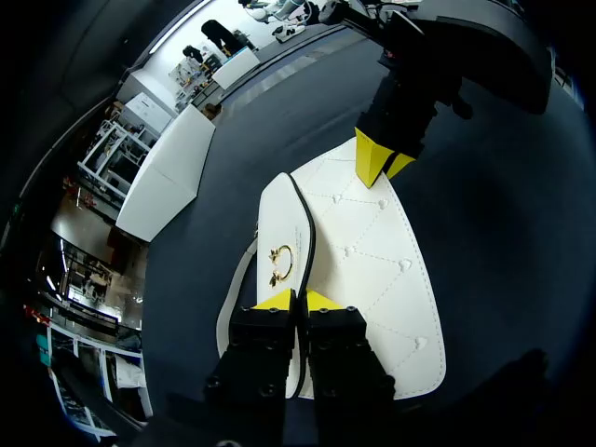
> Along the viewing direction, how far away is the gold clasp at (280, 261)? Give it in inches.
6.0in
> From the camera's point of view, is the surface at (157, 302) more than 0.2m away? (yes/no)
Yes
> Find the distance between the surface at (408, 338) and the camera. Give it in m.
0.081m
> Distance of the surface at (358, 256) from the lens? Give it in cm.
12.6cm
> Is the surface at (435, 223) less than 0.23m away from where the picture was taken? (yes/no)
Yes
